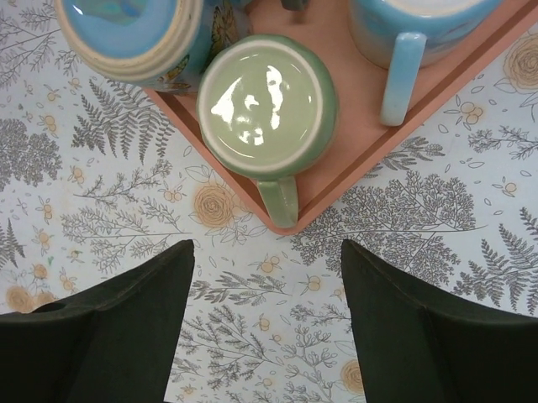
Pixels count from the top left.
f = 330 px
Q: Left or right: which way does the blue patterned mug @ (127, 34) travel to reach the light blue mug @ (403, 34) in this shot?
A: right
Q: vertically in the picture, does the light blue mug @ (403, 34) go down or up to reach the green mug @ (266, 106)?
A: down
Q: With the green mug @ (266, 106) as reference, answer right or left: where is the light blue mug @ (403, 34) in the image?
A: right
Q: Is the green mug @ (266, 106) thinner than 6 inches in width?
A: yep
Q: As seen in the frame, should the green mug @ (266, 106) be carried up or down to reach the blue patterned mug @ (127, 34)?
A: up
